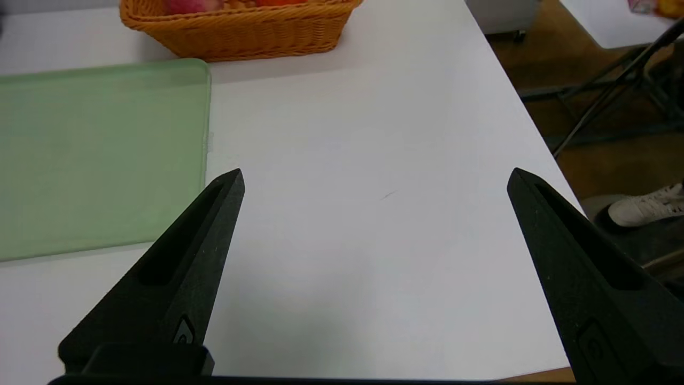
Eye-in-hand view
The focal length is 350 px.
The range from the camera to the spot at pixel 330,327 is 30 cm.
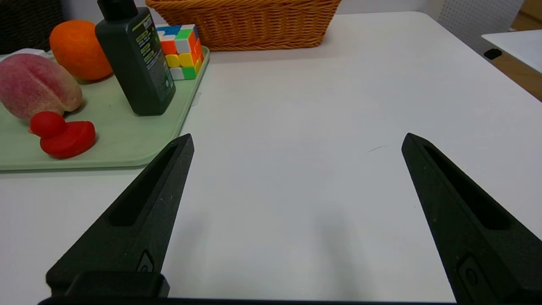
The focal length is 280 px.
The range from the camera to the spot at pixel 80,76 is 37 cm.
